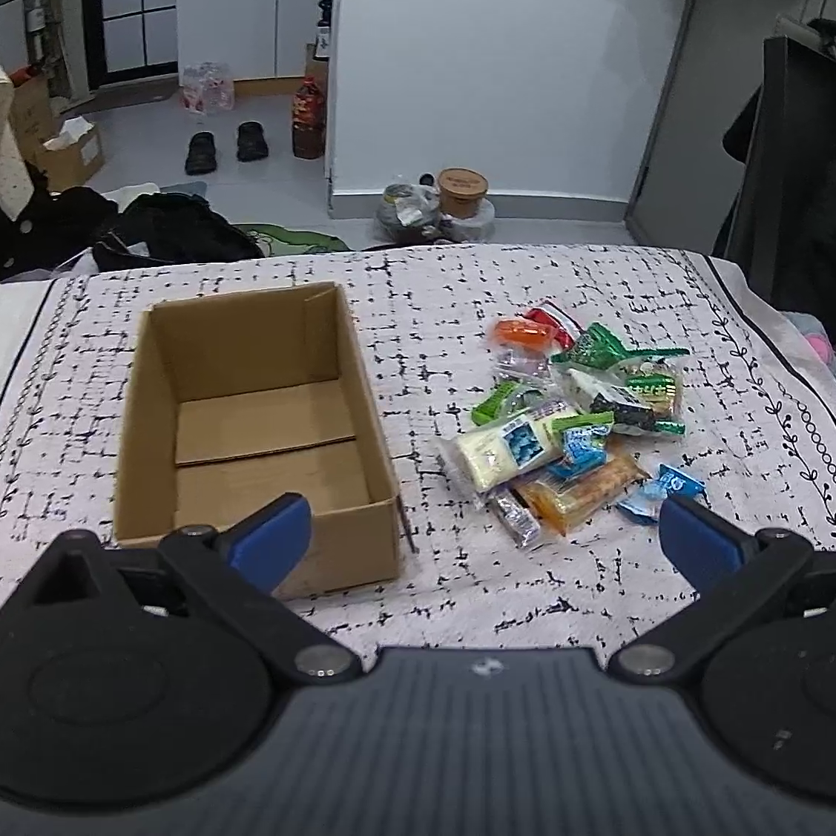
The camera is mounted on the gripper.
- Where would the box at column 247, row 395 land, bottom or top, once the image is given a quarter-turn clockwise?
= top
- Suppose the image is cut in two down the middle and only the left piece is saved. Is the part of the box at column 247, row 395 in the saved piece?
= yes
